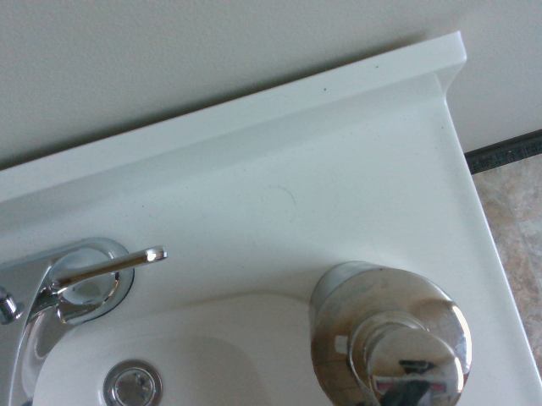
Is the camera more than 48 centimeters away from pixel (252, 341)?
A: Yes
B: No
B
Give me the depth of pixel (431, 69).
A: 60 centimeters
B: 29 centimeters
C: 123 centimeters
B
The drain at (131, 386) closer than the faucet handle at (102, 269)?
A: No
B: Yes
A
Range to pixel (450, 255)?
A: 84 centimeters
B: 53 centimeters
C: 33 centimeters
C
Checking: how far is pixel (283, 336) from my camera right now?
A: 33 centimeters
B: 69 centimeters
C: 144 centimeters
A
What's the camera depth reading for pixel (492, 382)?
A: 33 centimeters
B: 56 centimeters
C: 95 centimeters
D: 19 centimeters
A
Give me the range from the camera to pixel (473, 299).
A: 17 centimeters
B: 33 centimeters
B
